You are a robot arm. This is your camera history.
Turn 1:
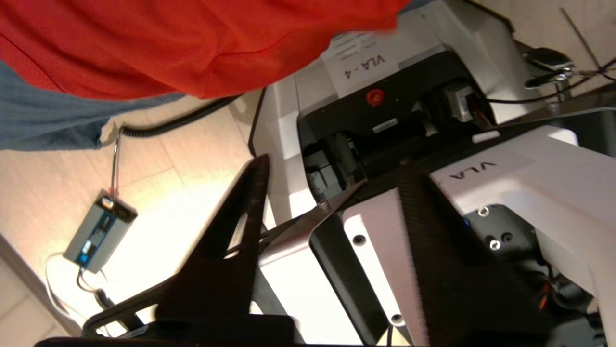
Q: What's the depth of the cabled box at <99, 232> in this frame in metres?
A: 0.881 m.
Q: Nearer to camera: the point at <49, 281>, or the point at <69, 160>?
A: The point at <69, 160>.
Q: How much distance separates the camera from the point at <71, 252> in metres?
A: 0.914 m.
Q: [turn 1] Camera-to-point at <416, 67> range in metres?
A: 0.477 m.
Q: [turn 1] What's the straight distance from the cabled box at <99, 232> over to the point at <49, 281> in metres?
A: 0.304 m.
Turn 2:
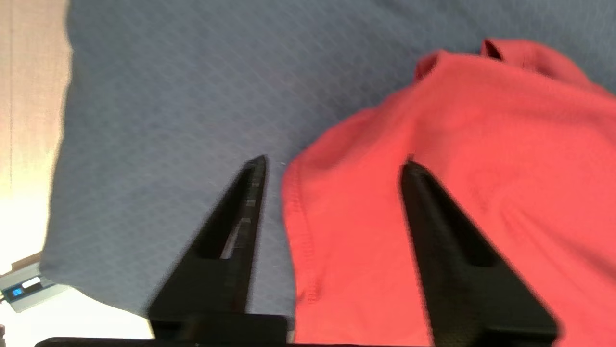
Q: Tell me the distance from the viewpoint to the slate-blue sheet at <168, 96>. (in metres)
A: 0.176 m.
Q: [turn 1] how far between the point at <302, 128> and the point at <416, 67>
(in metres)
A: 0.198 m.
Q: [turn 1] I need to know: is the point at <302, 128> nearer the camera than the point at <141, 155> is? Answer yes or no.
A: Yes.
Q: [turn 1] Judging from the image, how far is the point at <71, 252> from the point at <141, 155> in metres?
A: 0.383 m.
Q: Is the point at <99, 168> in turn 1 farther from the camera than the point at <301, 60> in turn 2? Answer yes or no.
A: Yes.
